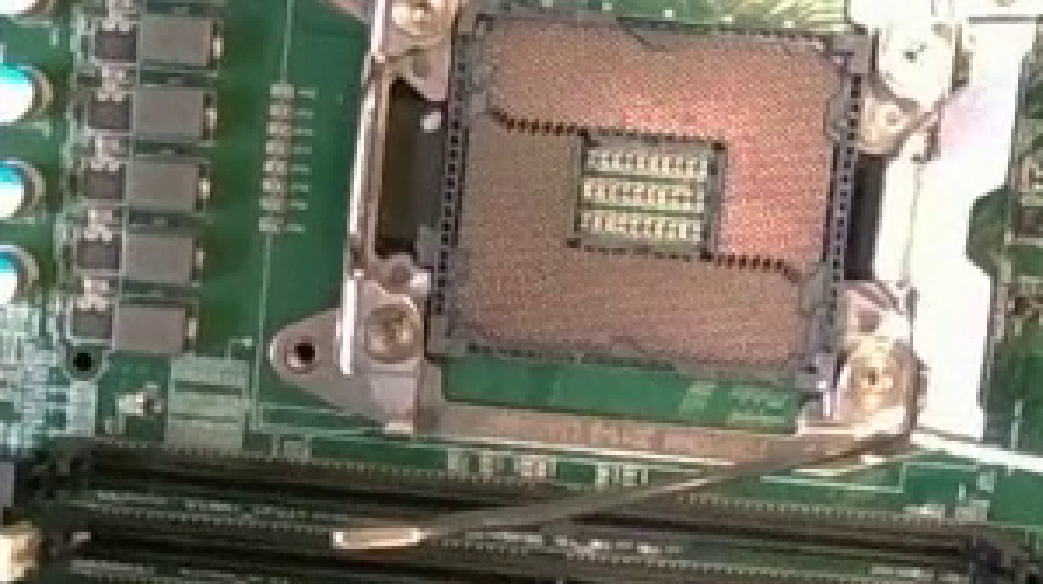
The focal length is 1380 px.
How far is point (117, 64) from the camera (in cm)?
20.2
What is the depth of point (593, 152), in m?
0.201
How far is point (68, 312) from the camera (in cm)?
20.4
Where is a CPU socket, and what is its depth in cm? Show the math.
Position in the image: (705, 201)
Edges: (355, 155), (968, 213)
Span in the image = sqrt((968 - 355)**2 + (213 - 155)**2) = 616 px
Actual span ~ 8.6 cm
Depth = focal length * actual span / span in the image = 1380 * 8.6 / 616 = 19.3 cm
